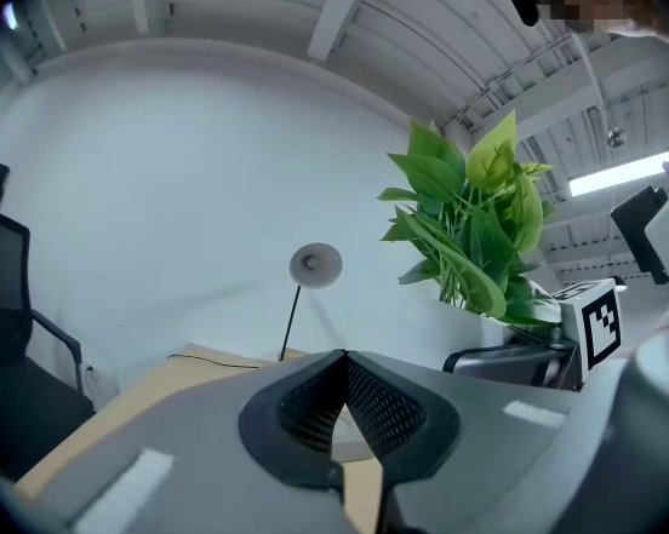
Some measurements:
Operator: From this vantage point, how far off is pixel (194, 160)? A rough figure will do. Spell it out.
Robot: sixty-nine centimetres
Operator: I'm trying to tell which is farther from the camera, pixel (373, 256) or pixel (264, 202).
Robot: pixel (373, 256)
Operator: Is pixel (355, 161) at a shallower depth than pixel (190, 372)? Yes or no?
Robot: no
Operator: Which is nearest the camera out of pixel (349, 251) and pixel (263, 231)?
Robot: pixel (263, 231)
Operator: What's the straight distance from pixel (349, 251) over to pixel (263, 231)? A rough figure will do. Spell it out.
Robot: forty-three centimetres
